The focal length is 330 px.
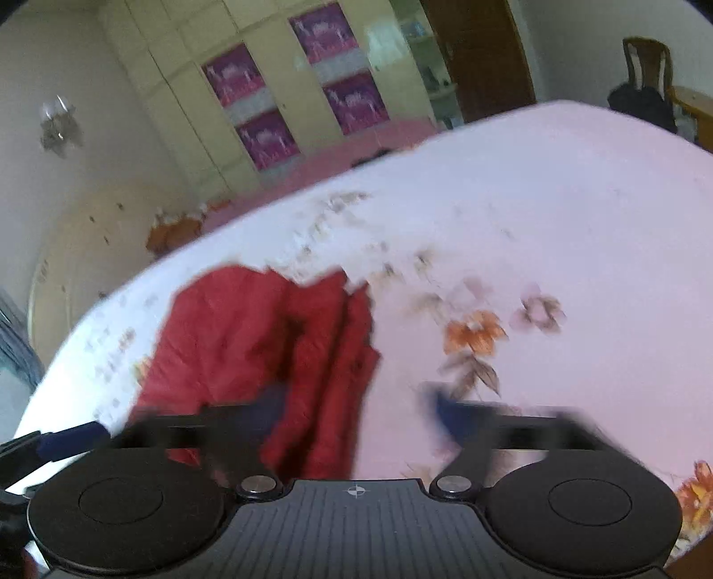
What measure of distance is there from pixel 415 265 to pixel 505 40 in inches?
125.08

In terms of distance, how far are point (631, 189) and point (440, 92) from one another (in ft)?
8.408

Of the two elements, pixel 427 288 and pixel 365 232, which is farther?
pixel 365 232

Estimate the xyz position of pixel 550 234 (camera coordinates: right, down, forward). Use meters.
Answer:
(0.216, -0.084, 0.331)

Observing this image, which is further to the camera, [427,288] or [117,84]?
[117,84]

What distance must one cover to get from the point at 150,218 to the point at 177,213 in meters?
0.309

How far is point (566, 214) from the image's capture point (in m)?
0.343

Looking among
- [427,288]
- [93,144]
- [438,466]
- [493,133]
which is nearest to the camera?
[438,466]

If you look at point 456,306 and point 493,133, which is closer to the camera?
point 456,306

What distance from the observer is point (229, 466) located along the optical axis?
0.065 m

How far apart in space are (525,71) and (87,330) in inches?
142.39

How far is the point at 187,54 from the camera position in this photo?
5.516 ft

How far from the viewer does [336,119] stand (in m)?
2.176

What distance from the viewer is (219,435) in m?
0.077

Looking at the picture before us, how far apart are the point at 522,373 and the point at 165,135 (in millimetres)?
2818

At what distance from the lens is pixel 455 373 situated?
0.861 ft

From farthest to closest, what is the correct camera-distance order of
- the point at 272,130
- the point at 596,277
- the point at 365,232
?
the point at 272,130
the point at 365,232
the point at 596,277

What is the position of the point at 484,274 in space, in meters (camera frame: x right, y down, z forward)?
(0.128, -0.035, 0.327)

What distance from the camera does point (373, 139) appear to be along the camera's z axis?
1763 millimetres

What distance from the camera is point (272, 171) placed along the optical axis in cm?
236.8

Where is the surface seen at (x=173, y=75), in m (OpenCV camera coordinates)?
(-1.397, -1.742, 1.767)

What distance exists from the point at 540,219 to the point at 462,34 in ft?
9.558

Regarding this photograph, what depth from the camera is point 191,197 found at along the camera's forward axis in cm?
232.8
